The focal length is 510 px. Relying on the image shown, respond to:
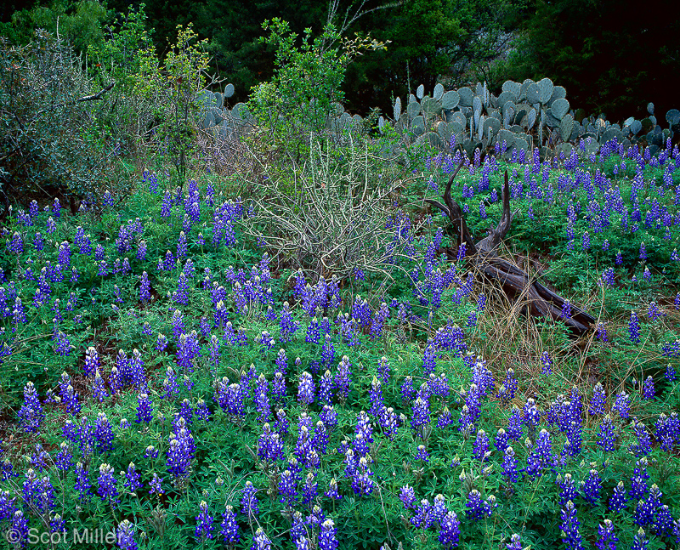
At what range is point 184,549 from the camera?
2049 mm

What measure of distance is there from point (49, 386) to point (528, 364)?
3.42m

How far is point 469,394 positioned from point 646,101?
423 inches

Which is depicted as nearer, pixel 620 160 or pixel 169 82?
pixel 169 82

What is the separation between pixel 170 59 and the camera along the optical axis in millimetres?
5746

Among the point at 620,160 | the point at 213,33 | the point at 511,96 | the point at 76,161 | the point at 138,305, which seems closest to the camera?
the point at 138,305

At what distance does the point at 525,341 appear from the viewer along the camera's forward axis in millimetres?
4289

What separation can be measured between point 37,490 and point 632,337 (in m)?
4.12

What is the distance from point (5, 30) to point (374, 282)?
8480mm

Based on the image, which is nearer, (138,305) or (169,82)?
(138,305)

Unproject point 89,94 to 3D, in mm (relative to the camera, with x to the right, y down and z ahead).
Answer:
(-3178, -2288, 6473)

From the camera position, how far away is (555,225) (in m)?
6.05

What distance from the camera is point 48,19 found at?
30.8 feet

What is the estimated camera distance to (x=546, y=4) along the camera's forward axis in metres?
11.5

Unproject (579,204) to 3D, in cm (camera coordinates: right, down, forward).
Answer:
(296, -87, 632)

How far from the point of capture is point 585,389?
368 centimetres

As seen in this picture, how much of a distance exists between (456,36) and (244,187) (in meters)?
12.1

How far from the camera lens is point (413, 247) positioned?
498 cm

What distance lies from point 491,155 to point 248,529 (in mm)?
8568

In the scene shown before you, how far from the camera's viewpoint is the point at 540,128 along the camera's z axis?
30.9 feet

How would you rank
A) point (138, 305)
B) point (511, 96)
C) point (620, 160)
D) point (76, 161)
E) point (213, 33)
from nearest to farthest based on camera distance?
1. point (138, 305)
2. point (76, 161)
3. point (620, 160)
4. point (511, 96)
5. point (213, 33)

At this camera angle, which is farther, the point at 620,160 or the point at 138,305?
the point at 620,160

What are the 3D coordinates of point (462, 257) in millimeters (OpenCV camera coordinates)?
(1311, -191, 5441)
